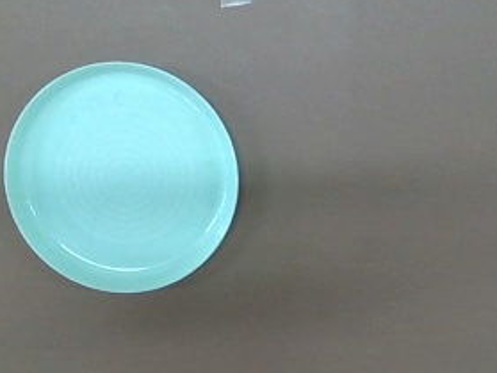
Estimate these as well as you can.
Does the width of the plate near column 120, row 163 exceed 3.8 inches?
Yes.
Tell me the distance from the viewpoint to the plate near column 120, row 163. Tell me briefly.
The plate near column 120, row 163 lies at roughly 556 millimetres from the camera.
